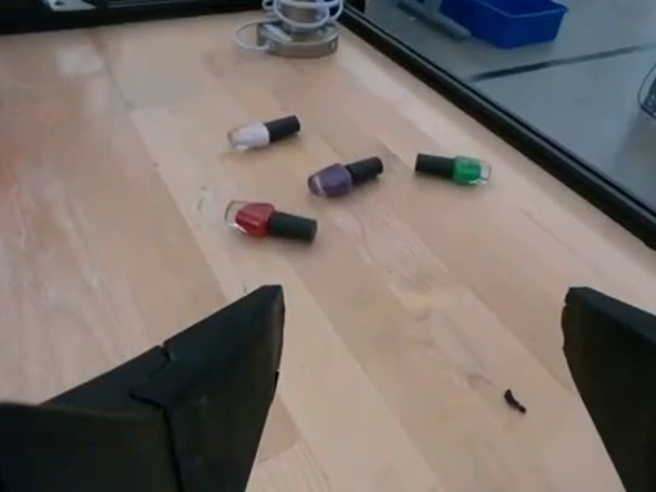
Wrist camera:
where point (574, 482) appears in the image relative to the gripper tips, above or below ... below
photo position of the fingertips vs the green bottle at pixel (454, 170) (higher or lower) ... lower
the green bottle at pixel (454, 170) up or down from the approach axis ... down
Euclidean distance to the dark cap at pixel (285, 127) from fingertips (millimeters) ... 345
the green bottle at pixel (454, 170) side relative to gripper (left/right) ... right
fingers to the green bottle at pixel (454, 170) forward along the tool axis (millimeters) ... 300
